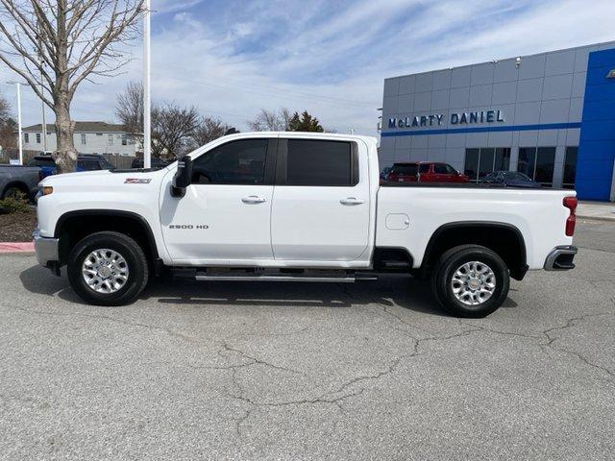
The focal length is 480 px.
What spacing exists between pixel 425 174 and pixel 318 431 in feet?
66.5

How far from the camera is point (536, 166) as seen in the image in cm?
2861

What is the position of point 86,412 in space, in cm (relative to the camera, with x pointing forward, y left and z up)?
(318, 147, -121)

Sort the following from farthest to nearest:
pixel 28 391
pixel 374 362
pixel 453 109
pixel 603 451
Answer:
pixel 453 109
pixel 374 362
pixel 28 391
pixel 603 451

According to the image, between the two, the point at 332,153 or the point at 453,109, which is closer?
the point at 332,153

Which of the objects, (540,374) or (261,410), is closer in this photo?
(261,410)

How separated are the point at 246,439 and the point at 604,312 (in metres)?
4.92

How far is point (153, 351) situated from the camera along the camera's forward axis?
165 inches

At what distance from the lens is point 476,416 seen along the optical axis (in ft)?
10.8

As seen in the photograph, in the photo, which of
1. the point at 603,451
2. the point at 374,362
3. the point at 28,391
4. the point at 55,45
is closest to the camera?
the point at 603,451

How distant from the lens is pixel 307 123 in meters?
37.1

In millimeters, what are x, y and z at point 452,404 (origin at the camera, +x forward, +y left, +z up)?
(3439, -1041, -1256)

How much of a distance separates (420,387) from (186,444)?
179cm

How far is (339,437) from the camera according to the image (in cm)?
299

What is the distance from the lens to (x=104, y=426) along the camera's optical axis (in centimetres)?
301

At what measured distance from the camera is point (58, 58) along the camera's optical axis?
380 inches

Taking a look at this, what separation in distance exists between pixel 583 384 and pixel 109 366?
3.82 m

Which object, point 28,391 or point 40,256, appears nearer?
point 28,391

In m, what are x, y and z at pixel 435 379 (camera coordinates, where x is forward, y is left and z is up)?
(3.83, -1.03, -1.20)

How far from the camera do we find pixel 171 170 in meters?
5.27

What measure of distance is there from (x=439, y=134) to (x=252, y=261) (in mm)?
30410

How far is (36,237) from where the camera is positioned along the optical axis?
17.4ft

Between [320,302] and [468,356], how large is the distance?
1984 mm
